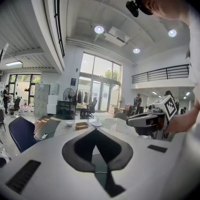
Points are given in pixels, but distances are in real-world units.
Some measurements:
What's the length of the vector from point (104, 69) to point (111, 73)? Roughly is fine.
I'd say 0.7 metres.

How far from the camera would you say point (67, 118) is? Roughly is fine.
The camera is 2.4 metres from point (67, 118).

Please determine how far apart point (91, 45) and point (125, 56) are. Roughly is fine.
Approximately 3.2 metres.

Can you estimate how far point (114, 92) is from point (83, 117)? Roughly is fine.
Roughly 3.2 metres in a straight line.

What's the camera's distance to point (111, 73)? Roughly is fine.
4.6 metres, roughly.

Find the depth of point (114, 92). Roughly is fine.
4.8 metres.

